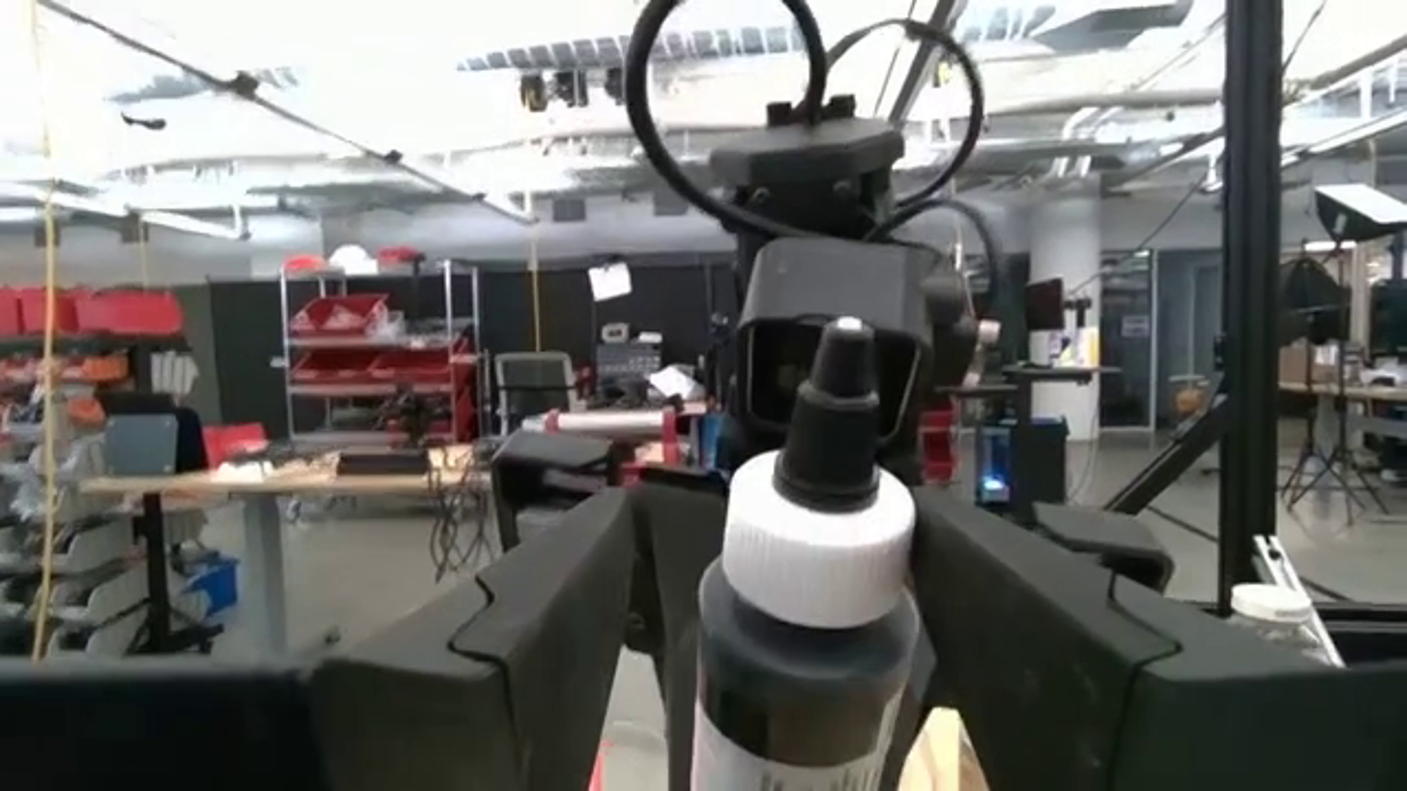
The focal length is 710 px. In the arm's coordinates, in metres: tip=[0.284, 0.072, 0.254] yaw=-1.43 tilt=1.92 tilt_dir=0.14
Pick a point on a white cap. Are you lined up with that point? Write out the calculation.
White cap: at (814, 561)
Going straight down, the gripper lands at: (779, 729)
Gap right in the picture ≈ 0.004 m
Gap up in the picture ≈ -0.015 m, ignoring height (the point only appears above the landing spot because of the viewpoint)
Picture right, in the arm's axes = (cos(yaw), sin(yaw)) = (cos(-1.43), sin(-1.43)) = (0.140, -0.990)
Picture up, in the arm's axes = (-sin(yaw), cos(yaw)) = (0.990, 0.140)
Move = gap right * picture right + gap up * picture up = 0.004 * (0.140, -0.990) + (-0.015) * (0.990, 0.140) = (-0.014, -0.006) m
Target = tip + move = (0.284, 0.072) + (-0.014, -0.006) = (0.270, 0.066) m
Distance to move = sqrt((-0.014)^2 + (-0.006)^2) = 0.015 m
Lined up (within 0.02 m)? 0.015 < 0.02, so yes
